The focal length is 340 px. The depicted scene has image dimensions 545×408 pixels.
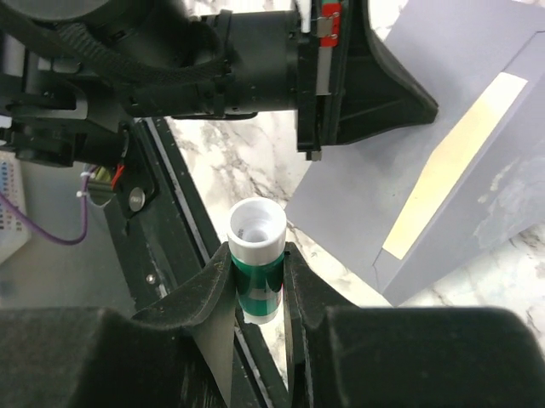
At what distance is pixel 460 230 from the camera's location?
23.1cm

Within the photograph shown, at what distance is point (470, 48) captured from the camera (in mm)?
235

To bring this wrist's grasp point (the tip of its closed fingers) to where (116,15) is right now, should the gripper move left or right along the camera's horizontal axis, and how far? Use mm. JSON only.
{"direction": "left", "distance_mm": 49}

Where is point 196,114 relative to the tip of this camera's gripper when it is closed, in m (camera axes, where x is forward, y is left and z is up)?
(0.055, 0.042, 0.076)

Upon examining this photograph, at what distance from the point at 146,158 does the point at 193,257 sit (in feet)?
0.479

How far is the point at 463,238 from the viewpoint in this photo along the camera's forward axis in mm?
230

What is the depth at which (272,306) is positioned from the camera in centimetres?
14.1

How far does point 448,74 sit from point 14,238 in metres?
0.663

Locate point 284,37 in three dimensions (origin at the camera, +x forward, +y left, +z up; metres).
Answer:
(0.177, -0.005, 0.090)

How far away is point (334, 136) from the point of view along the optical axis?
0.220 meters

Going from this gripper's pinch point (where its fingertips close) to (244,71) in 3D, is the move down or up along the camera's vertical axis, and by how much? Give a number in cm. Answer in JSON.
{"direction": "up", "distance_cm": 9.3}

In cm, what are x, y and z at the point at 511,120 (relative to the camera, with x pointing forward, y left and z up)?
(21.9, -15.7, 5.7)

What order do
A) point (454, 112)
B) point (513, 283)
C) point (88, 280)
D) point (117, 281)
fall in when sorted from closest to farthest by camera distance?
point (513, 283) → point (454, 112) → point (117, 281) → point (88, 280)

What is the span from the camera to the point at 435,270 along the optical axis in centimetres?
23.8

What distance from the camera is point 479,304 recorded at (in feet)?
0.729

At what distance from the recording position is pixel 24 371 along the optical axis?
30 mm

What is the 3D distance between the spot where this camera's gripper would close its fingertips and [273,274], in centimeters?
2.6

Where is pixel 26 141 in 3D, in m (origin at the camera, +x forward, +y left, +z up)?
(0.324, 0.243, 0.063)

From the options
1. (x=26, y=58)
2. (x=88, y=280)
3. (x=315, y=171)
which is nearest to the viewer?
(x=26, y=58)

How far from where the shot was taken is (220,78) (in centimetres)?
18.2

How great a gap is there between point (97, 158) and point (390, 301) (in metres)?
0.371

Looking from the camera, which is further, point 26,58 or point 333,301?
point 26,58

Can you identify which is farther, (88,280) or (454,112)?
(88,280)

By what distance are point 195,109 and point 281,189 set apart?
134 mm

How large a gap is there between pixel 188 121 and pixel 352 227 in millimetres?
231

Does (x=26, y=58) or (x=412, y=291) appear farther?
(x=412, y=291)

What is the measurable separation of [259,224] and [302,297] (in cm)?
3.4
